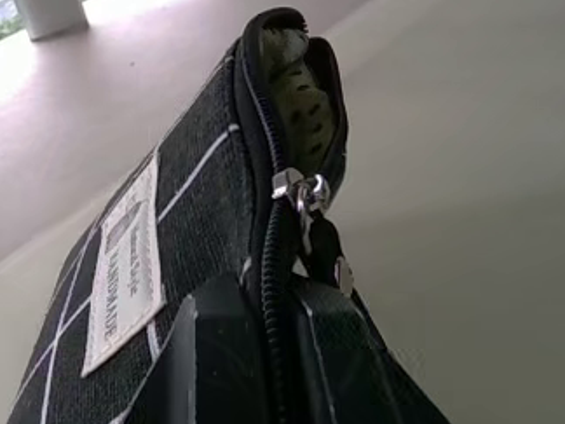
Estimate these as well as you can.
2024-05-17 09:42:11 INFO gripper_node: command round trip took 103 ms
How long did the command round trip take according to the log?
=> The log says the command round trip took 103 ms.
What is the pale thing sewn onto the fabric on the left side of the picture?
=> A label with writing on it
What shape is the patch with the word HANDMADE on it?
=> Rectangular
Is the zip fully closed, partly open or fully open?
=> Partly open
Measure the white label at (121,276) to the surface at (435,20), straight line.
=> ~28.8 cm
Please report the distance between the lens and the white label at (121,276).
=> ~13.7 cm
